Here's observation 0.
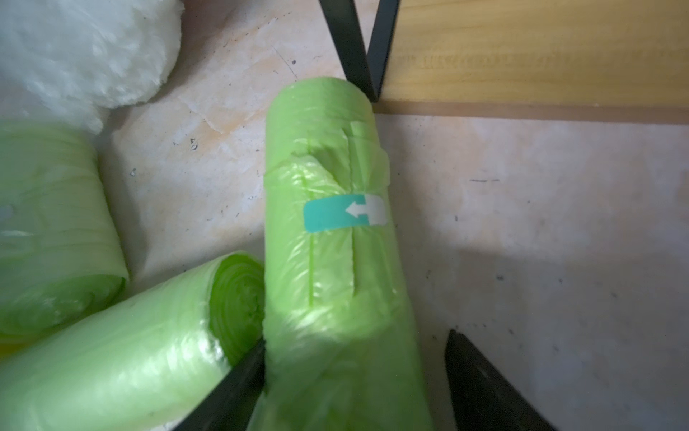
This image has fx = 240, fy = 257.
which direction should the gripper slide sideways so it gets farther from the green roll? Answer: right
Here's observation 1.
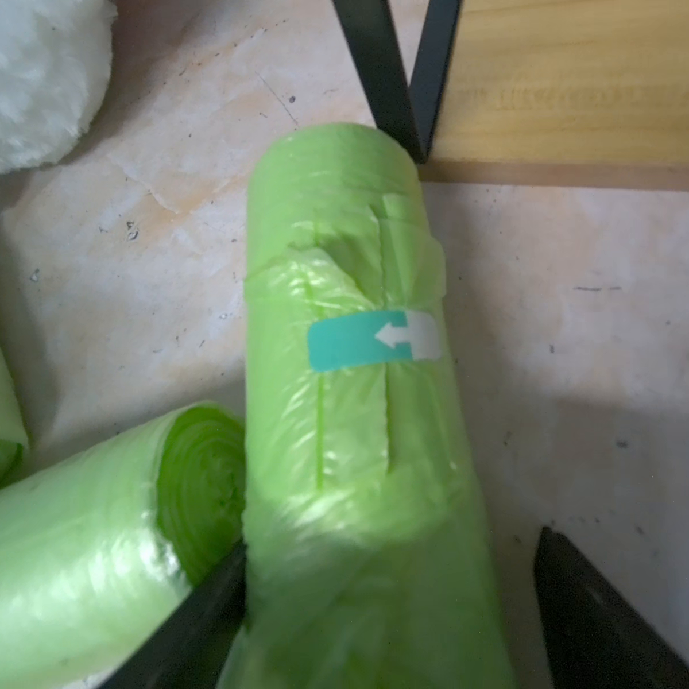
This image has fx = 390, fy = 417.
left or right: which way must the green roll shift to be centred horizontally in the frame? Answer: right
